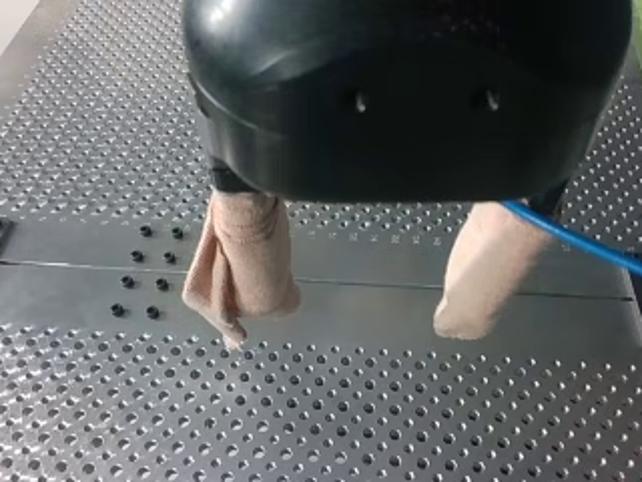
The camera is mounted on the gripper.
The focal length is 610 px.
Does the gap between the lens and the surface at (584, 258) exceed 100 centimetres?
no

Does the gap between the lens and the surface at (568, 332) exceed 90 centimetres?
no

Does the gap between the lens and the surface at (29, 420) exceed 35 centimetres?
yes

Does the gap between the lens and the surface at (590, 312) exceed 90 centimetres?
no

Does the gap between the lens and the surface at (358, 248) exceed 20 centimetres?
yes

Does the gap between the lens and the surface at (305, 294) exceed 34 centimetres?
yes

What's the depth to the surface at (442, 229)? Use cm. Reply in plain English.
60.0 centimetres from the camera.

